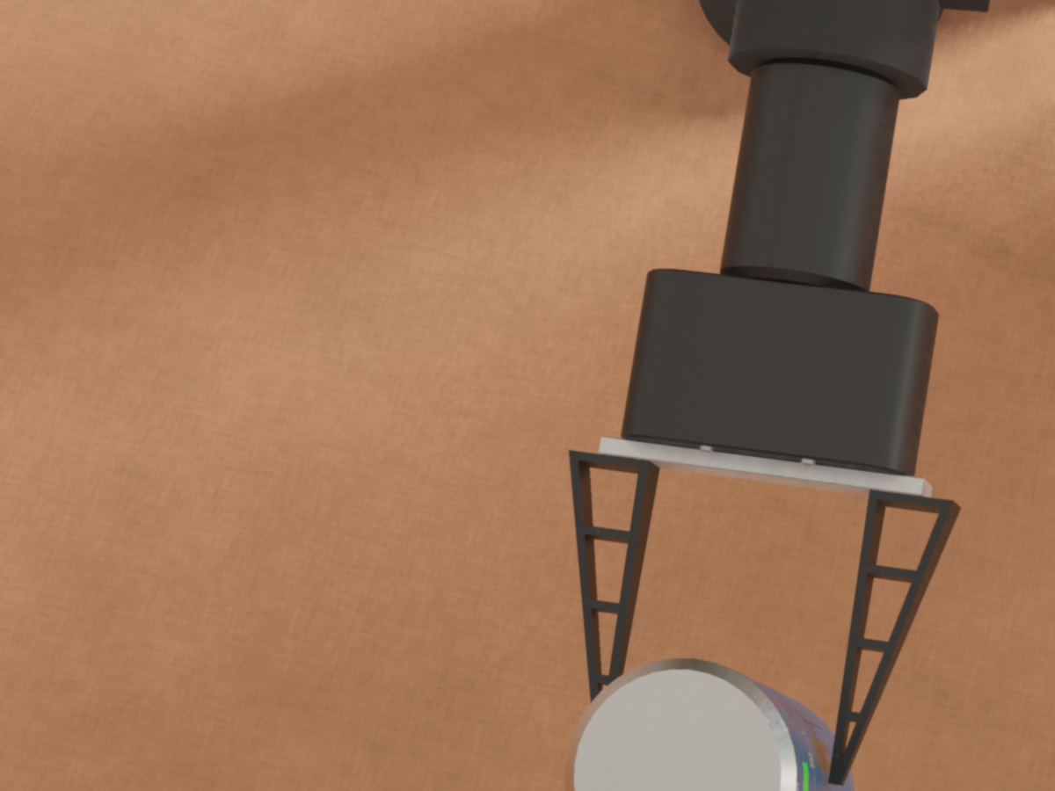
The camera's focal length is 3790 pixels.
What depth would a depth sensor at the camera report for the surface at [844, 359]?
1.22m
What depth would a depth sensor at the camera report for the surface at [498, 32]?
1.70m
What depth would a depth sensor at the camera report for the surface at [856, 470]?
1.22m
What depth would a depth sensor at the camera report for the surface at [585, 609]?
1.24m
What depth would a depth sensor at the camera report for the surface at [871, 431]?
1.22m
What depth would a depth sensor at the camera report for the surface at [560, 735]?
1.50m
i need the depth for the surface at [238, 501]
1.57m
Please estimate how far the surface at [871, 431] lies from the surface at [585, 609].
0.11m
